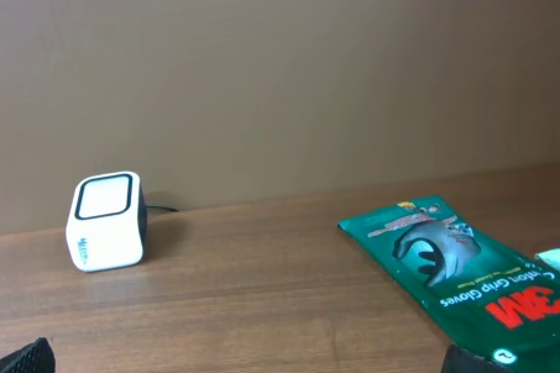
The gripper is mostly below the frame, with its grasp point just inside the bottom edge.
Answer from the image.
- Looking at the image, how far left or right of the fingertips is the green packet? A rough figure will do.
- right by 219 mm
- Robot, how far forward along the tool axis is the green packet from your fingertips? A rough figure will do.
- 200 mm
